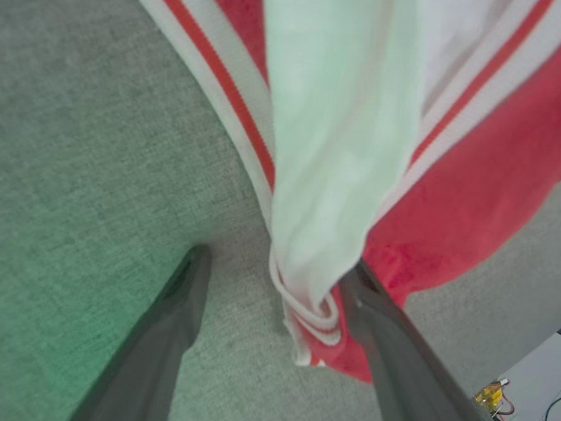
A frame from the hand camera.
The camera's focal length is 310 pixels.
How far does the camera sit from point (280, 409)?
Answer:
Depth: 5.2in.
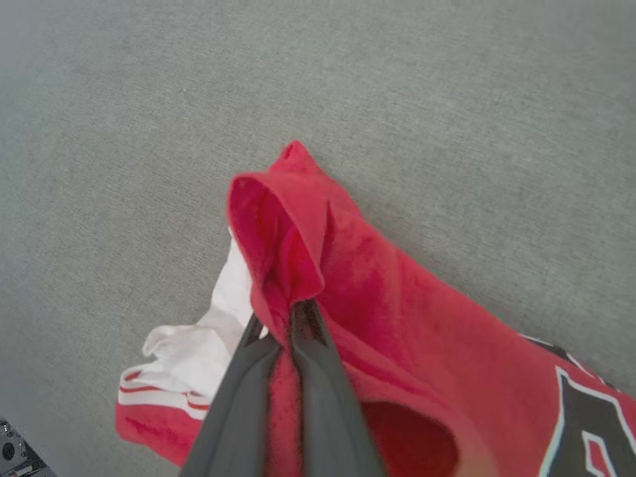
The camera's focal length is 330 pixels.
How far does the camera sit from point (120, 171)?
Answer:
Depth: 9.0in.
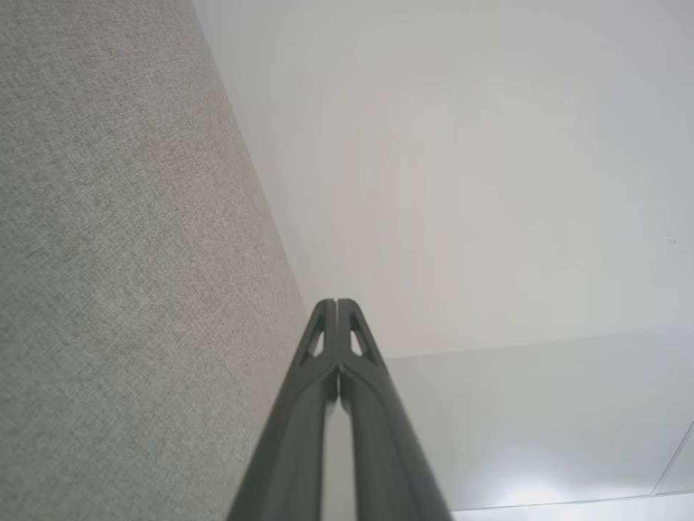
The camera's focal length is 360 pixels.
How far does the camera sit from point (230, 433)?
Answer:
Depth: 9.7in.
